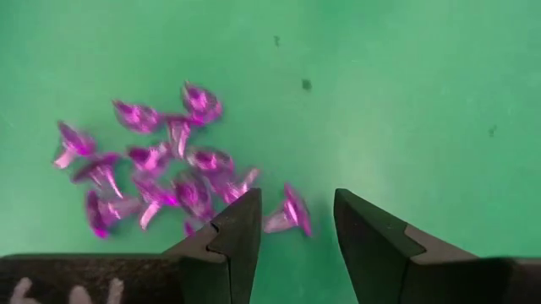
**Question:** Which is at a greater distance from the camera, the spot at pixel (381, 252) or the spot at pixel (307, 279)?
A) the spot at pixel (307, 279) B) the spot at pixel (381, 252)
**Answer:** A

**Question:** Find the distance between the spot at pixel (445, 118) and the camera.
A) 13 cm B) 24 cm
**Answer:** A

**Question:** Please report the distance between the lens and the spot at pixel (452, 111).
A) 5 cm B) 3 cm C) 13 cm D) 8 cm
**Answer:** C

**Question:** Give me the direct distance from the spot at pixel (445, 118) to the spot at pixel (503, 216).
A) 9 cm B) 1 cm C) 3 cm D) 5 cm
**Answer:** D

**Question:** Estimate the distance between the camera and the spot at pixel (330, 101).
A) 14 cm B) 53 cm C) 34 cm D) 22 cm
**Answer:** A

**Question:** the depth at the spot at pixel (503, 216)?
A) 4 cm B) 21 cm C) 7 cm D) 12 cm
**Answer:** D

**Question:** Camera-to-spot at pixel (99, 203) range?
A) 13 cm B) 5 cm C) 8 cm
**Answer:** A

